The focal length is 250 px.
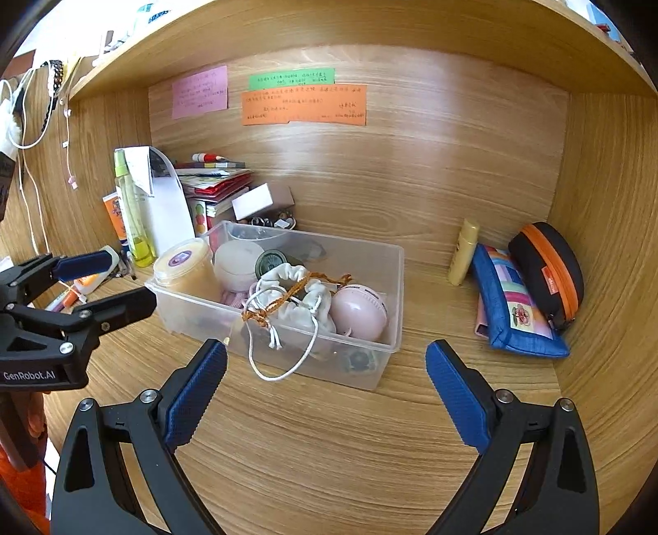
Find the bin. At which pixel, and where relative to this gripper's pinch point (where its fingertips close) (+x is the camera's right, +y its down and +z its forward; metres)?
[185, 315], offset (-0.147, 0.008, 0.105)

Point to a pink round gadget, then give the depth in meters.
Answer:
(360, 313), 0.234 meters

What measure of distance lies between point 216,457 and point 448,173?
1.435ft

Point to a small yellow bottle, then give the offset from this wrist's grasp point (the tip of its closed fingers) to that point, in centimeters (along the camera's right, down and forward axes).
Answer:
[463, 257], offset (19.7, -5.8, 19.9)

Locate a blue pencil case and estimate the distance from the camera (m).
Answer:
(514, 305), 0.226 m

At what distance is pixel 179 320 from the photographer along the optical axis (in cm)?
24.6

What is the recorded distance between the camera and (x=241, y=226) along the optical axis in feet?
1.13

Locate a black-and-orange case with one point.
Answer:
(547, 268)

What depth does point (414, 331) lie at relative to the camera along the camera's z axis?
0.946 feet

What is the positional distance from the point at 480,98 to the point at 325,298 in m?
0.34

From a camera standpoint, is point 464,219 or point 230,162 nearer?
point 464,219

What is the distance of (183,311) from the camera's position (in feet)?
0.75

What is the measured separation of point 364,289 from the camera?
0.808 ft

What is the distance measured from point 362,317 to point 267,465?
158 millimetres

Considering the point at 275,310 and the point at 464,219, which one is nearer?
the point at 275,310

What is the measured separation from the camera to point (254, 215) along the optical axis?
1.240 ft

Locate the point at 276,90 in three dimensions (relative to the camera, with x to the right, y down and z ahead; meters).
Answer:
(-0.077, -0.286, 0.318)

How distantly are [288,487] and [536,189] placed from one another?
479mm

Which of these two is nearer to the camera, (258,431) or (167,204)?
(258,431)

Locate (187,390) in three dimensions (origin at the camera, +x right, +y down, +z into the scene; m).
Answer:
(-0.046, 0.039, 0.069)

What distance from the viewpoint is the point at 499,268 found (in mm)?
278

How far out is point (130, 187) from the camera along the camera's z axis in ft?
1.03
